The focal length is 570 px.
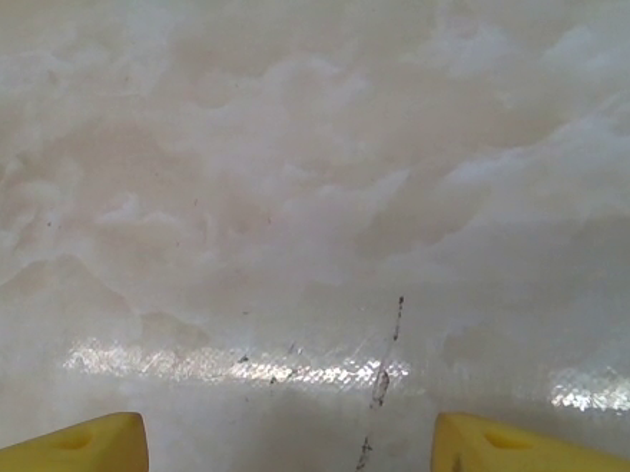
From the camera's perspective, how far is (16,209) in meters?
0.154

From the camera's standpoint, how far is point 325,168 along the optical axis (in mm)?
134

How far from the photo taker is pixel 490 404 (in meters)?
0.115

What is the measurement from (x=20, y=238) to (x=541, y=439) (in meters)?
0.136

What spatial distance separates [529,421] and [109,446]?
80 millimetres

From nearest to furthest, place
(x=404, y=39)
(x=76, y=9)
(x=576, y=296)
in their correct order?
(x=576, y=296) → (x=404, y=39) → (x=76, y=9)

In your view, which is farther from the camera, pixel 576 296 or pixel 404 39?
pixel 404 39

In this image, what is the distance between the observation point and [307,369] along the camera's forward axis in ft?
0.411

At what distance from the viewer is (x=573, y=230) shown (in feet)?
0.387

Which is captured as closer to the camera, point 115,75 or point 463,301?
point 463,301

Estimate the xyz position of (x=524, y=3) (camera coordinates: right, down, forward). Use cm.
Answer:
(4.8, -5.3, 13.0)

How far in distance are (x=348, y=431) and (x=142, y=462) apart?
0.152 ft

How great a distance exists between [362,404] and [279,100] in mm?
75

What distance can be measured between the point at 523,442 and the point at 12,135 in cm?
15.3

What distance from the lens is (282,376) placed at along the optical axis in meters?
0.126

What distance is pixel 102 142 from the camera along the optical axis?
151mm

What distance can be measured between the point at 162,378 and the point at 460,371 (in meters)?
0.068

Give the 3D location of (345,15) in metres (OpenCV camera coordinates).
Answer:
(0.008, -0.055, 0.141)

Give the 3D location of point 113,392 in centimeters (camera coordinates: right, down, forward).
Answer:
(-4.9, 3.8, 13.5)

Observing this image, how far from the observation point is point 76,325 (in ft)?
0.464

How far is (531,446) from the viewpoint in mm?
78

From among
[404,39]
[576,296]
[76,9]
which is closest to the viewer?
[576,296]

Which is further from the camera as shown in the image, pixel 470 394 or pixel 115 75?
pixel 115 75
